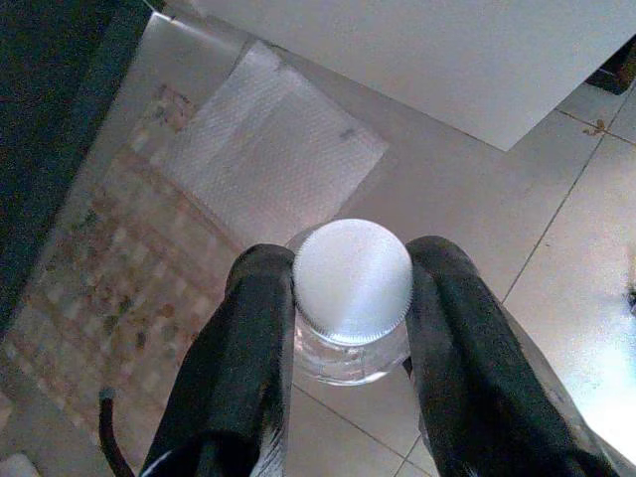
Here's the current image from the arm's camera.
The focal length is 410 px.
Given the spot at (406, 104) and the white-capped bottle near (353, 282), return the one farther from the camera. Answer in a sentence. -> When the spot at (406, 104) and the white-capped bottle near (353, 282) are compared by camera distance, the farther is the spot at (406, 104).
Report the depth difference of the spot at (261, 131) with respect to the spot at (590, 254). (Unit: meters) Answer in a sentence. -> Seen from the camera, the spot at (261, 131) lies further off than the spot at (590, 254) by about 0.099m.
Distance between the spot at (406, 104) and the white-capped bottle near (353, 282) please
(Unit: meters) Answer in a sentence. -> The Euclidean distance from the spot at (406, 104) to the white-capped bottle near (353, 282) measures 0.600m.
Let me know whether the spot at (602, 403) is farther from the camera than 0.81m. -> Nope.
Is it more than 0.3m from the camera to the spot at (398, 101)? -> Yep.
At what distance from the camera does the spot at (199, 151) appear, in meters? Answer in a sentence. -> Relative to the camera, the spot at (199, 151) sits at a depth of 0.709m.
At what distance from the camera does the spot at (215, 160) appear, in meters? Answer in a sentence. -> The camera is separated from the spot at (215, 160) by 0.701m.
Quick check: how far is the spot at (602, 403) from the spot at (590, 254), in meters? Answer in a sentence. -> The direct distance between the spot at (602, 403) and the spot at (590, 254) works out to 0.215m.
